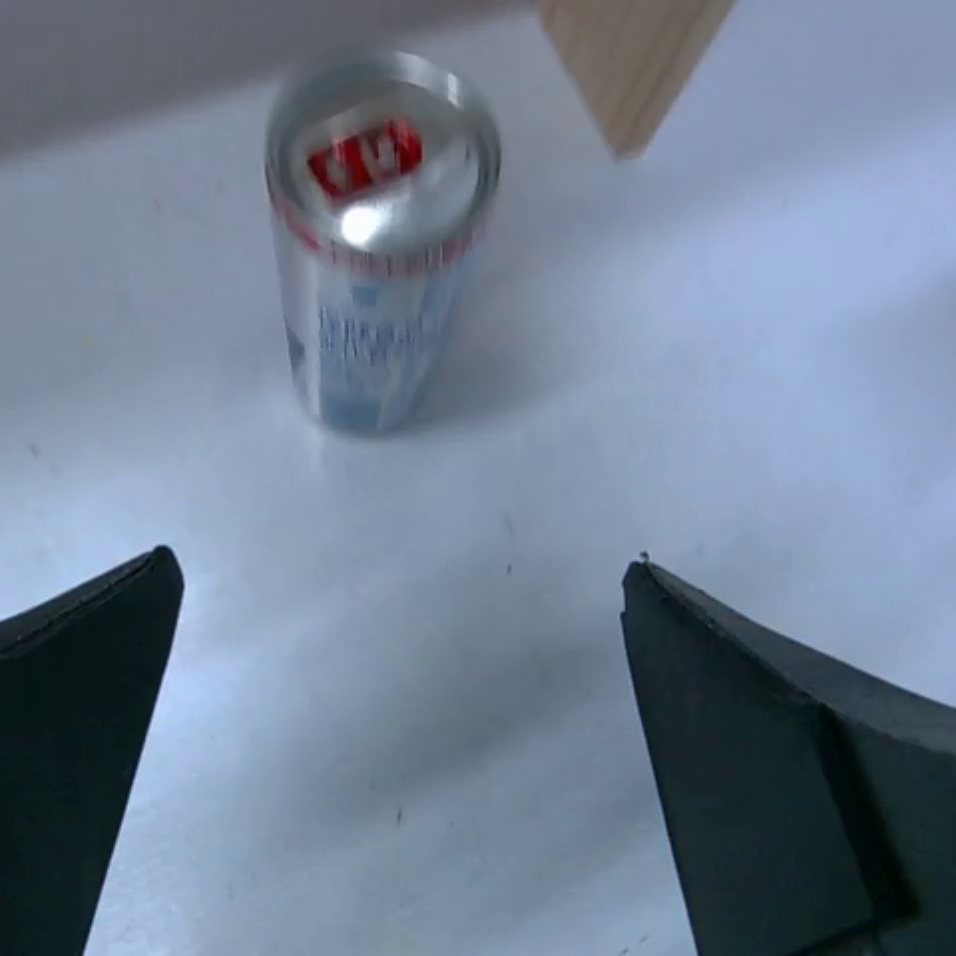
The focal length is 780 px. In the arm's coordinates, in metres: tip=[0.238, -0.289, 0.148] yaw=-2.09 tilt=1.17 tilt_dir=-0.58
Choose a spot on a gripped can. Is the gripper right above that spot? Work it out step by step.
Gripped can: at (381, 150)
Spot straight below the gripper: (354, 635)
Offset right in the picture: about -0.007 m, after correcting for the viewing angle (in raw pixels, the point is right of the landing spot)
Offset up in the picture: about 0.094 m
Picture right, in the arm's axes = (cos(yaw), sin(yaw)) = (cos(-2.09), sin(-2.09)) = (-0.496, -0.868)
Picture up, in the arm's axes = (-sin(yaw), cos(yaw)) = (0.868, -0.496)
Move = offset right * picture right + offset up * picture up = -0.007 * (-0.496, -0.868) + 0.094 * (0.868, -0.496) = (0.085, -0.041) m
Target = tip + move = (0.238, -0.289) + (0.085, -0.041) = (0.323, -0.330) m
Distance to move = sqrt(0.085^2 + (-0.041)^2) = 0.094 m
Lined up (within 0.02 m)? 0.094 >= 0.02, so no
